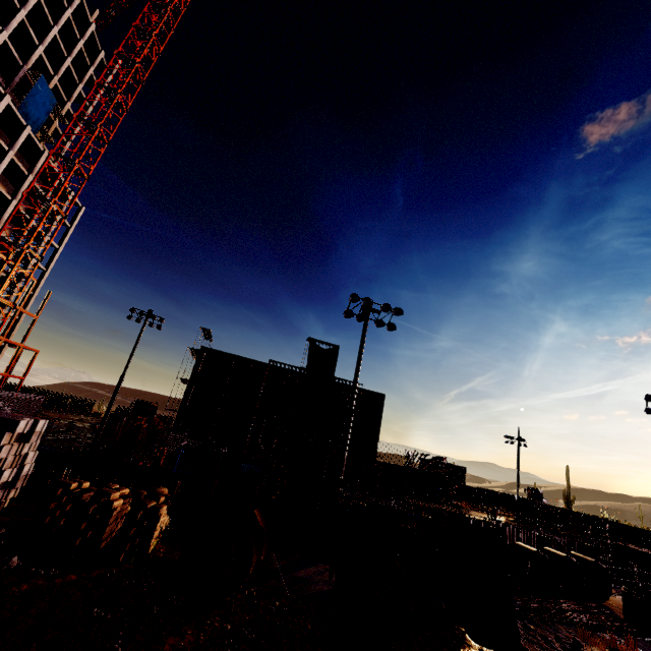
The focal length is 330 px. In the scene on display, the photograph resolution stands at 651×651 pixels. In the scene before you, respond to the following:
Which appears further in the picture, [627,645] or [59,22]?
[59,22]

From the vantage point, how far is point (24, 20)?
128ft

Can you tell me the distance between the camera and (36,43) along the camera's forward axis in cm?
4147

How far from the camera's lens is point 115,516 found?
9.94m

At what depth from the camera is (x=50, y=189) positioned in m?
33.0

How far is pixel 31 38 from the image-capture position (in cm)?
4097

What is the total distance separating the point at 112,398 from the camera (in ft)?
80.4

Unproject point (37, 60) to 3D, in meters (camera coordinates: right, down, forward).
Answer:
(-38.73, -35.59, 43.72)

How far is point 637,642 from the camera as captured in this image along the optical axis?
11.0 meters

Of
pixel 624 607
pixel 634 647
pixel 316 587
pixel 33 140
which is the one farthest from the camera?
pixel 33 140

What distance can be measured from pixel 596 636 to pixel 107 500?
1631 centimetres

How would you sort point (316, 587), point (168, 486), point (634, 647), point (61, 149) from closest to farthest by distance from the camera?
point (316, 587), point (634, 647), point (168, 486), point (61, 149)

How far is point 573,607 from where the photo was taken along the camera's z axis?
13.4m

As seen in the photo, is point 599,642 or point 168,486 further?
point 168,486

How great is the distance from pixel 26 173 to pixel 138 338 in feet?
110

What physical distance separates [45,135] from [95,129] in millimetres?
20804

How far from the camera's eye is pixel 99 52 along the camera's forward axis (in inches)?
2079

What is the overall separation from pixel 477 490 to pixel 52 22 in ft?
288

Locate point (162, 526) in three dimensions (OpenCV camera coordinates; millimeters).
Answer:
(-5525, 6799, 11016)

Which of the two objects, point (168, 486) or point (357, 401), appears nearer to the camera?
point (168, 486)

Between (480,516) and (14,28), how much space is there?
270 ft

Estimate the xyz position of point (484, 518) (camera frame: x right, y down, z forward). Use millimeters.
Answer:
(18294, 22152, 37406)

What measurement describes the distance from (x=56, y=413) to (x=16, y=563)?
5216cm
